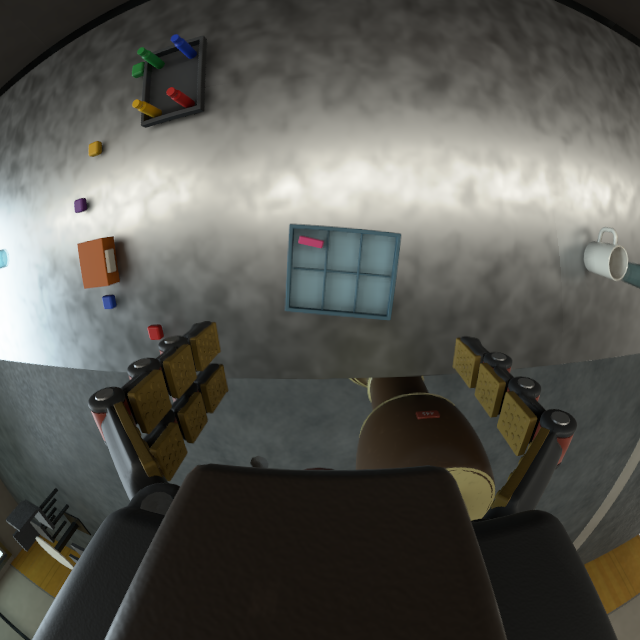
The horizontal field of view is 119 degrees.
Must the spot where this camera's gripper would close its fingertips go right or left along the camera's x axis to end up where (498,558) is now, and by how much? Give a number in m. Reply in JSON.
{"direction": "right", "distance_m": 0.018}

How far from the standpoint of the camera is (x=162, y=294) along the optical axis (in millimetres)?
630

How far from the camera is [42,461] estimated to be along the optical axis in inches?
105.22

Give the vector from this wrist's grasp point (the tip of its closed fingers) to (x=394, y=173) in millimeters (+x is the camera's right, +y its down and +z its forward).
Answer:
(130, -295, 357)

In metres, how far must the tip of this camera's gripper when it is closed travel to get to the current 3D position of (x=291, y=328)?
0.472

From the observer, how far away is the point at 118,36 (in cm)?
42.2

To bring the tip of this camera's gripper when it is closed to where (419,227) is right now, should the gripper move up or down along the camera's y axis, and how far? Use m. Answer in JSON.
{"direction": "up", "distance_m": 0.197}

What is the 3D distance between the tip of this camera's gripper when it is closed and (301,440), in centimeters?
208.0

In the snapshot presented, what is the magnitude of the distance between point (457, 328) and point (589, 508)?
4332 millimetres

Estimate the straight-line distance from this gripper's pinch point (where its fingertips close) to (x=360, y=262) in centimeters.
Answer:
41.9

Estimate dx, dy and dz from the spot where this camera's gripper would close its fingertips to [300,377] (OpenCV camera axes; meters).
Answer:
(-0.052, 0.106, 0.501)

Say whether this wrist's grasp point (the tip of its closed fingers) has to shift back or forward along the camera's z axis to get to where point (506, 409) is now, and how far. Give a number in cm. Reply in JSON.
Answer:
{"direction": "back", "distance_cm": 6.6}

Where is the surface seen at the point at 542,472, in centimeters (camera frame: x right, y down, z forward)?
(6.5, 4.5, 6.6)

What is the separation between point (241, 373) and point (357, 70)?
2.263ft

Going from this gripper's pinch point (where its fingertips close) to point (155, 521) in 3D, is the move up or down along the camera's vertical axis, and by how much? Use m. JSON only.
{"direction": "down", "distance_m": 0.017}

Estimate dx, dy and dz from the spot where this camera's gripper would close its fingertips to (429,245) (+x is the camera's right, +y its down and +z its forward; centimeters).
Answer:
(20.3, -16.4, 39.5)

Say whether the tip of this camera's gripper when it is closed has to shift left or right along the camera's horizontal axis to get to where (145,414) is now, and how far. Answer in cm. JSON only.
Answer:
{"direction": "left", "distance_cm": 7.3}

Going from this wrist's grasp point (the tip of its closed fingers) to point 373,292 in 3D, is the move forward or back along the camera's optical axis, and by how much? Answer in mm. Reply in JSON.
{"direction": "forward", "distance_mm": 420}

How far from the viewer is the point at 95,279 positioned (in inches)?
22.69

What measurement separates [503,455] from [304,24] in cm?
280.2
